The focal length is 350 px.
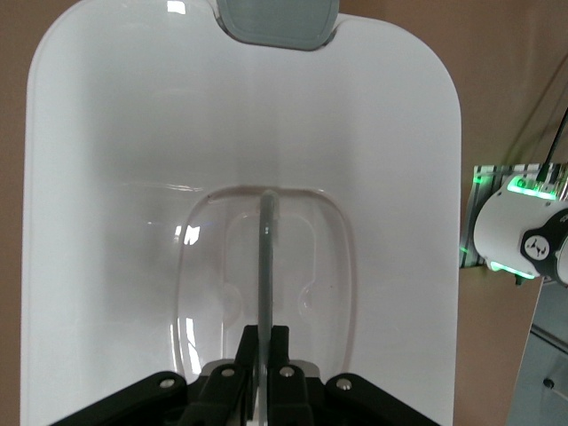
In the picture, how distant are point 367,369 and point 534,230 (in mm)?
464

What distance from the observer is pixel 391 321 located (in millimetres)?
223

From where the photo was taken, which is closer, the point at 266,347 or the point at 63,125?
the point at 266,347

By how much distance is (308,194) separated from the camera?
21.6cm

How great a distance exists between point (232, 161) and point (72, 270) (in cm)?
10.4

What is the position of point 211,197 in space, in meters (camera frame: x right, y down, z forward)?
(-0.045, -0.012, 0.205)

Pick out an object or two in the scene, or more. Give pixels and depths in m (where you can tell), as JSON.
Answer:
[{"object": "clear handle", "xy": [267, 257]}, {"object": "grey clip", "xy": [278, 22], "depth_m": 0.192}]

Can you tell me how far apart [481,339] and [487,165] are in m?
0.377

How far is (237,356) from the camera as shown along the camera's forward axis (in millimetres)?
132

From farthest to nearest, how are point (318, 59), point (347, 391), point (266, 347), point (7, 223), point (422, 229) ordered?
point (7, 223)
point (422, 229)
point (318, 59)
point (266, 347)
point (347, 391)

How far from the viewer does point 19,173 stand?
35.5 cm

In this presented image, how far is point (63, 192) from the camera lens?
6.92 inches

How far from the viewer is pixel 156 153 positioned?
193 mm

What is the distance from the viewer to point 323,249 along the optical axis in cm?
22.0

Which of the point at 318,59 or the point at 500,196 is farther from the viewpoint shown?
the point at 500,196

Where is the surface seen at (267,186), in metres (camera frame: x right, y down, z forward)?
(-0.012, -0.018, 0.210)

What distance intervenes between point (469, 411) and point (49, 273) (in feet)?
2.986

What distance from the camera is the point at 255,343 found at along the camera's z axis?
144 millimetres
